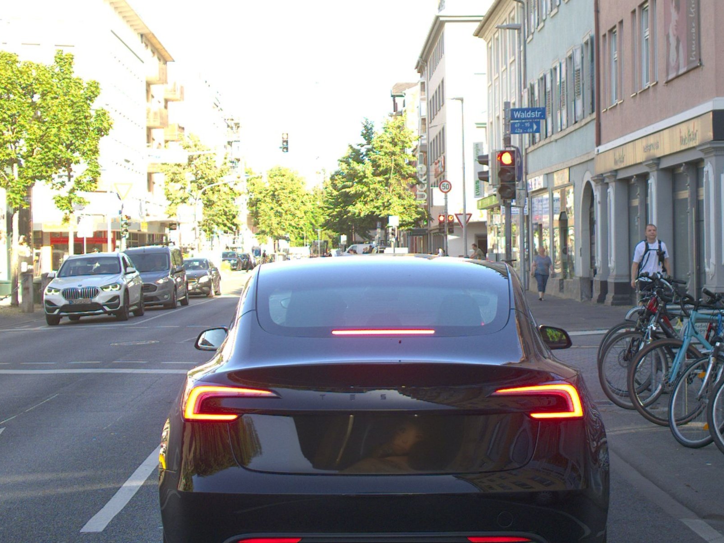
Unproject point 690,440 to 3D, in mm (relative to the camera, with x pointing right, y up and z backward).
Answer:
(2391, -1220, -11260)

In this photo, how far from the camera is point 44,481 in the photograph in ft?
33.2

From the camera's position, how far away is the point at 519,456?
5667 millimetres

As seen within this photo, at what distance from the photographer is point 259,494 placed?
5.68 metres

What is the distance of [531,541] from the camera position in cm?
573

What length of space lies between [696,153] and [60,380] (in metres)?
16.0

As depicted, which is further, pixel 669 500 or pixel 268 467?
pixel 669 500

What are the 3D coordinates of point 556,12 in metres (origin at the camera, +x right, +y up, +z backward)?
(6.38, 8.44, -50.81)

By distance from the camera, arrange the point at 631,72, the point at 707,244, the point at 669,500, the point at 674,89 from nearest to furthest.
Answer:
the point at 669,500 < the point at 707,244 < the point at 674,89 < the point at 631,72

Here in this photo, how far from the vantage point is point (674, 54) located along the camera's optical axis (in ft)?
104

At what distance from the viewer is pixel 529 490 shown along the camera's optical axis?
569 cm

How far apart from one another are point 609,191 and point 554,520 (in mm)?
34641

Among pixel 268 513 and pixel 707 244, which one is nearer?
pixel 268 513

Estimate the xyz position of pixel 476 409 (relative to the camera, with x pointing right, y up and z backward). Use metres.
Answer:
(0.43, -0.52, -5.83)

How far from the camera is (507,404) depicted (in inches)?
224

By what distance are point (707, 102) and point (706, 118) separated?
513 mm

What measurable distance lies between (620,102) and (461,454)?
34.1 metres

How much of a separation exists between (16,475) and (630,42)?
29663 millimetres

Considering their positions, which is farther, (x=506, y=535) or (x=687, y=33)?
(x=687, y=33)

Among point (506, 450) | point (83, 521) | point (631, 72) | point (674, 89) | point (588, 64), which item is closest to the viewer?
point (506, 450)

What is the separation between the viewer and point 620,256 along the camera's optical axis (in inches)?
1533

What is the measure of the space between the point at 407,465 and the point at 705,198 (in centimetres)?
2524

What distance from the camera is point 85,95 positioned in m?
53.3
